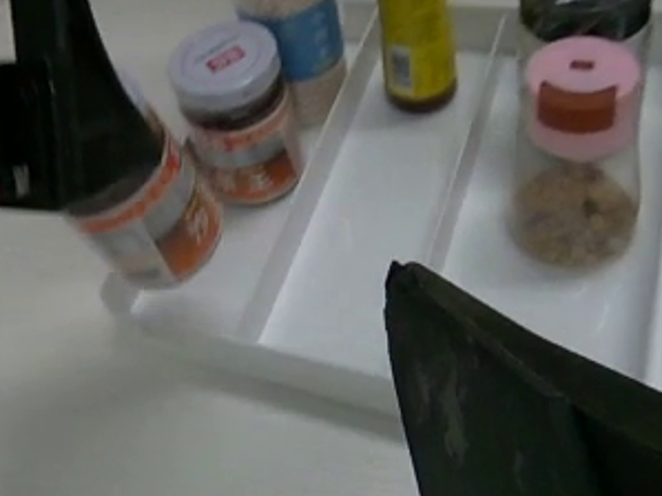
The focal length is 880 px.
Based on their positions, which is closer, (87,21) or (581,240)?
(87,21)

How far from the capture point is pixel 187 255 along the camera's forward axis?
15.60 inches

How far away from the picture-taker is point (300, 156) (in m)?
0.525

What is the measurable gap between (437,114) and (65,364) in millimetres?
267

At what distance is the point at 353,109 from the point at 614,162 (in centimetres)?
18.3

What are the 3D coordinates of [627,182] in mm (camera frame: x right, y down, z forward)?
(137, -32, 437)

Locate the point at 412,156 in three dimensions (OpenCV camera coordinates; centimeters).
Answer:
(4.7, -5.5, 53.0)

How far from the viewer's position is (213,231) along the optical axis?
0.407 metres

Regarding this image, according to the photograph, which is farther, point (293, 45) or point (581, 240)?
point (293, 45)

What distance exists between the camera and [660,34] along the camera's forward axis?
52.9 centimetres

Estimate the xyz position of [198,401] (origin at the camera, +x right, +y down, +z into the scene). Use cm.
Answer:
(-6.8, 7.9, 45.2)

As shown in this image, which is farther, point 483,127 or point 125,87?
point 483,127

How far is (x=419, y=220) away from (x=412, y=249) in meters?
0.020

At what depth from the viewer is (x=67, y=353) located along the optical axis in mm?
479

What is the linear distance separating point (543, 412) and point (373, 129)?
46.6 cm

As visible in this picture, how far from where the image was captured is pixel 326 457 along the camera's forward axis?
0.427 m

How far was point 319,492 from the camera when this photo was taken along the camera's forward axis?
0.417m

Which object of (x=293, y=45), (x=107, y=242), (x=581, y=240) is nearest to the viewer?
(x=107, y=242)

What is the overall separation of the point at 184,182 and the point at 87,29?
10.8 centimetres

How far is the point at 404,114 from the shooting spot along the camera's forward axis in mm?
551

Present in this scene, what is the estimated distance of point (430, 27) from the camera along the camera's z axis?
19.67 inches

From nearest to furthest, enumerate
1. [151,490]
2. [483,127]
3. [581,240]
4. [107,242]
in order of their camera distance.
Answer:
[107,242] → [151,490] → [581,240] → [483,127]

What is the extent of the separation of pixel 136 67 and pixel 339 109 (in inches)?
6.89
